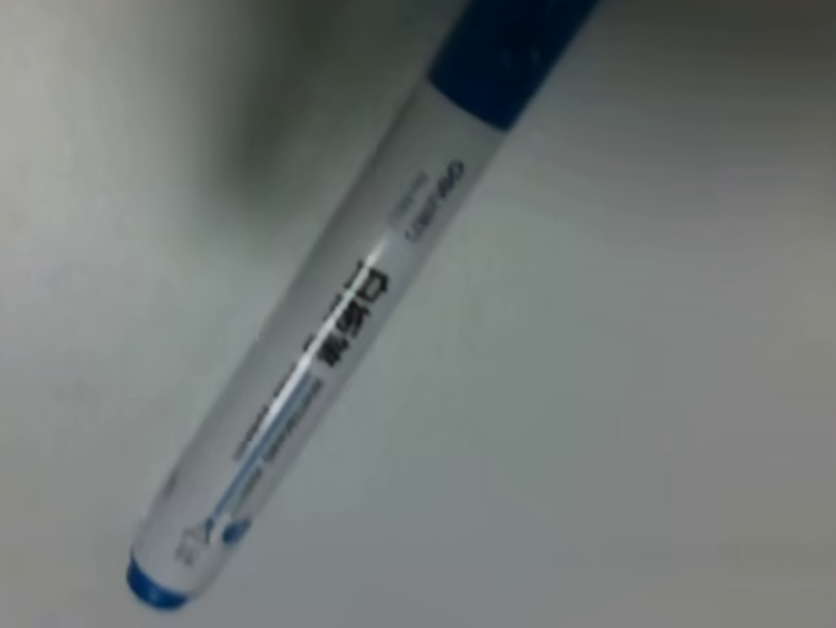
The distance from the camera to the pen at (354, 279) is 17 centimetres.
